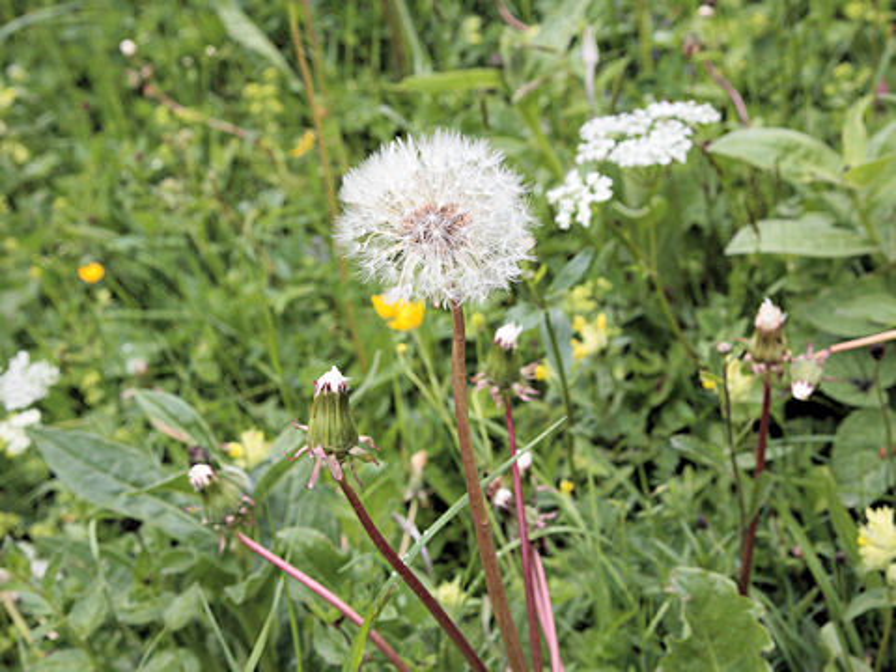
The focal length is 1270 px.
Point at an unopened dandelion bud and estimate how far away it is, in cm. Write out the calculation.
Position in the image: (333, 415)
Edge pixels: (329, 370), (340, 460)
Size in the image = sqrt((340 - 329)^2 + (460 - 370)^2) = 91 px
Real size: about 2.0 cm
Depth = focal length * real size / size in the image = 1270 * 2.0 / 91 = 27.9 cm
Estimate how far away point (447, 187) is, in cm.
29.0
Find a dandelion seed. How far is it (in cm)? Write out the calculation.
Position in the image: (435, 219)
Edge pixels: (340, 198), (532, 239)
Size in the image = sqrt((532 - 340)^2 + (239 - 198)^2) = 196 px
Real size: about 4.5 cm
Depth = focal length * real size / size in the image = 1270 * 4.5 / 196 = 29.2 cm
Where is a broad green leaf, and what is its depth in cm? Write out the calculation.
Position in the image: (116, 480)
Edge pixels: (32, 430), (213, 540)
Size in the image = sqrt((213 - 32)^2 + (540 - 430)^2) = 212 px
Real size: about 6.6 cm
Depth = focal length * real size / size in the image = 1270 * 6.6 / 212 = 39.5 cm
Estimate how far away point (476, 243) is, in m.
0.288
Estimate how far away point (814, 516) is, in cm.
38.6
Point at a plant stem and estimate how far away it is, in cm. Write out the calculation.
Position in the image: (755, 478)
Edge pixels: (743, 594), (768, 374)
Size in the image = sqrt((768 - 743)^2 + (594 - 374)^2) = 221 px
Real size: about 6.1 cm
Depth = focal length * real size / size in the image = 1270 * 6.1 / 221 = 35.1 cm
